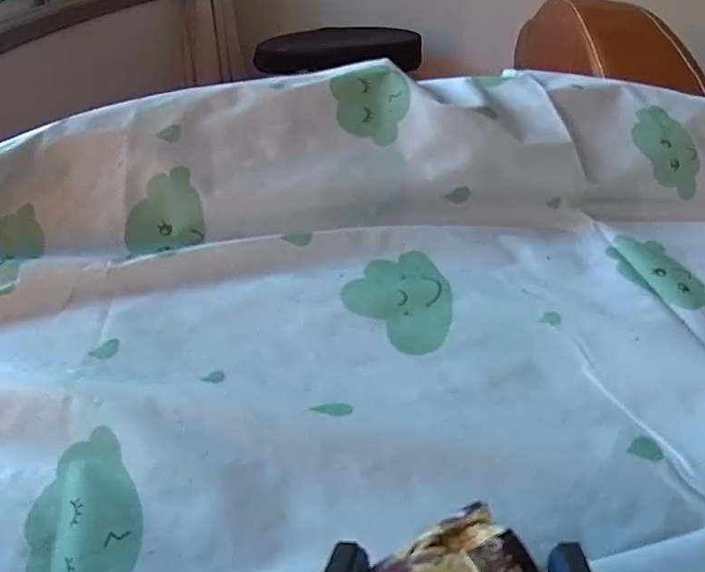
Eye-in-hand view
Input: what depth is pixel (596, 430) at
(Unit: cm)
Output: About 16.1 cm
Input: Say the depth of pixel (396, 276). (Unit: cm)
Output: About 23.9 cm
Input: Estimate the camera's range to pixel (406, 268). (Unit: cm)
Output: About 24.4 cm
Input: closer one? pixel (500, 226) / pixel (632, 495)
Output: Pixel (632, 495)
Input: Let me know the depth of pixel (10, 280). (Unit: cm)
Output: About 24.6 cm
